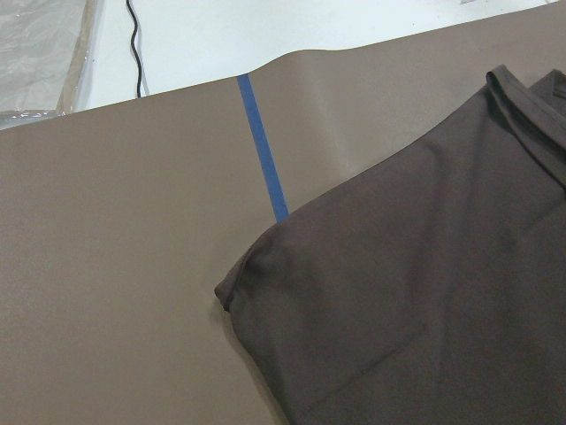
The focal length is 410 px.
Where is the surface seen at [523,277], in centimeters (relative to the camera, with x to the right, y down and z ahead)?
(15.6, 4.1, 26.7)

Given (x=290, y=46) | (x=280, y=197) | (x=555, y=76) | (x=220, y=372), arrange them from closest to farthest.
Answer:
(x=220, y=372)
(x=280, y=197)
(x=555, y=76)
(x=290, y=46)

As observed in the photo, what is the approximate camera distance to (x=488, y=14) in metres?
0.508

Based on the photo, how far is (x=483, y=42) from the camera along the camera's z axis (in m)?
0.356

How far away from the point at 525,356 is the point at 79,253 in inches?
11.84

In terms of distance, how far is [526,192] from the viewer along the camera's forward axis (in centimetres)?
29.3

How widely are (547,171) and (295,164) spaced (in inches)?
7.26

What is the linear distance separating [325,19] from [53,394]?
19.24 inches

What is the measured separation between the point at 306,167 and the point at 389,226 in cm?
7.6

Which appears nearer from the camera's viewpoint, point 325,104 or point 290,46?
point 325,104

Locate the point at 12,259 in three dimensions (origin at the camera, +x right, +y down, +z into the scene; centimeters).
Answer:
(-19.4, 3.2, 29.4)

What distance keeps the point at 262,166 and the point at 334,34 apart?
0.283 metres

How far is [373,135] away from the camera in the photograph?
12.63 inches

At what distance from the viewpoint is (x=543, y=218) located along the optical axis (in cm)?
28.3

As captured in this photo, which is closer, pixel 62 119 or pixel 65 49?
pixel 62 119

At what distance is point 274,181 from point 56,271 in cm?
16.7

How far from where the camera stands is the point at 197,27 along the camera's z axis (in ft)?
1.738

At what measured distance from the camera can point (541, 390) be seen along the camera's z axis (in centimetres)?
23.9

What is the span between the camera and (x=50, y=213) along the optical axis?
308mm

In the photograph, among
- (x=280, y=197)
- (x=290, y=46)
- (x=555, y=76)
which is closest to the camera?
(x=280, y=197)

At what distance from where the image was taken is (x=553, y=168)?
300mm

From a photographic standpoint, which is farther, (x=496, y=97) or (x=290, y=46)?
(x=290, y=46)

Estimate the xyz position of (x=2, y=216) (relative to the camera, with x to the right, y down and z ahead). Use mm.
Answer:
(-212, 1, 309)
